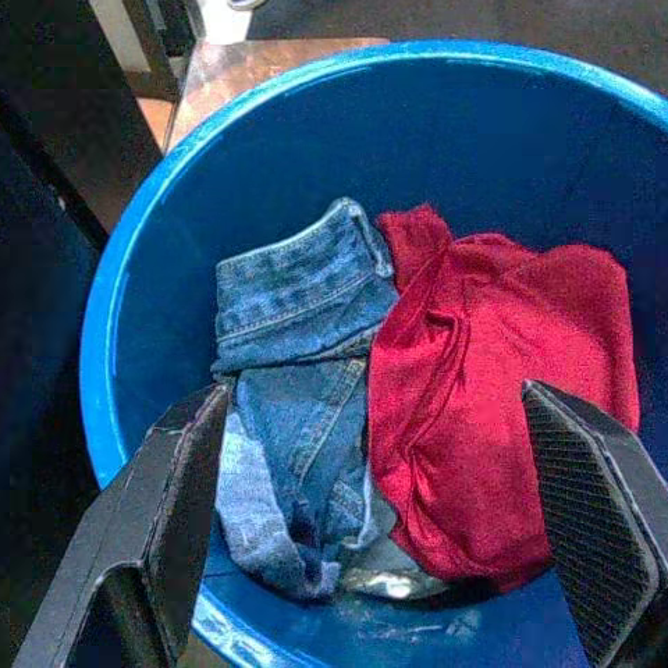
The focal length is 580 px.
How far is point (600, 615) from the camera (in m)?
0.081
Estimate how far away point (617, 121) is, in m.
0.287
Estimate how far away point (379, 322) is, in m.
0.349
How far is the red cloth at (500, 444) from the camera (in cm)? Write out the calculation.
Actual size ≈ 21.1 cm
Edge pixels: (492, 580), (513, 242)
Size in the image = √((513 − 492)² + (580 − 242)²) = 339 px
Distance from the camera = focal length × actual size ÷ size in the image = 580 × 21.1 ÷ 339 = 36.1 cm
